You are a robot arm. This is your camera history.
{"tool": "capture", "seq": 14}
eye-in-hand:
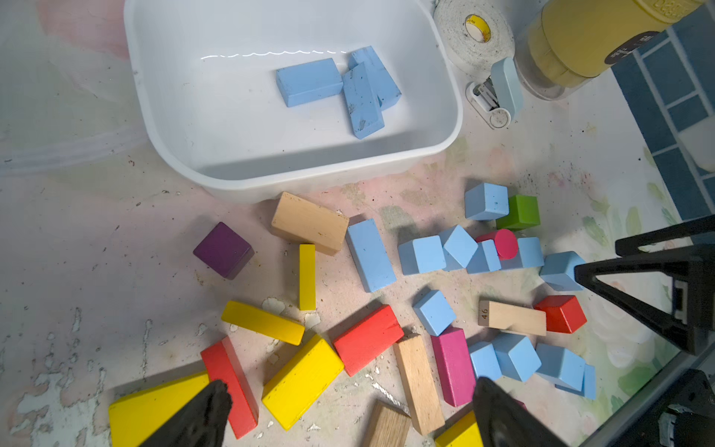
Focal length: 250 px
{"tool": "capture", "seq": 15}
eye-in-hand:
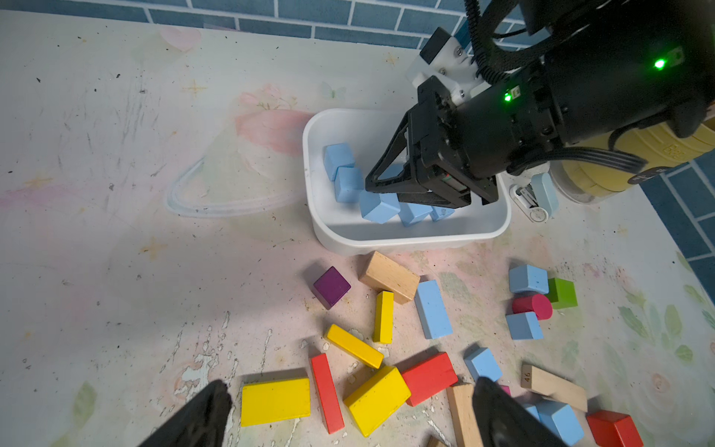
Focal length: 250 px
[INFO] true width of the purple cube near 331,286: 3.3 centimetres
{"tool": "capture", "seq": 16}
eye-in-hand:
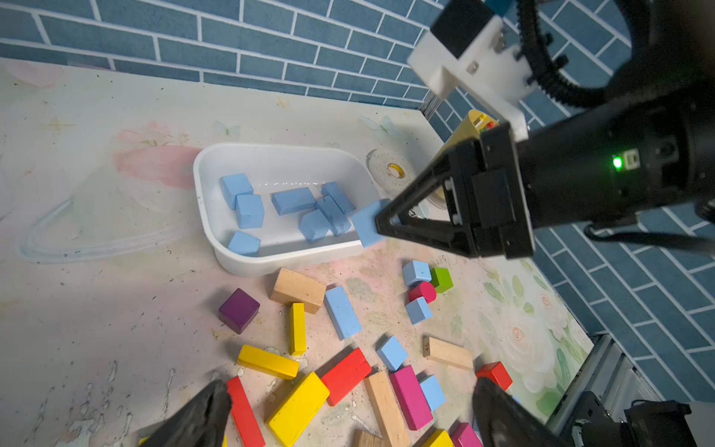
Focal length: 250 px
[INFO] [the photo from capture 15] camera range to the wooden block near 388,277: 27.7 centimetres
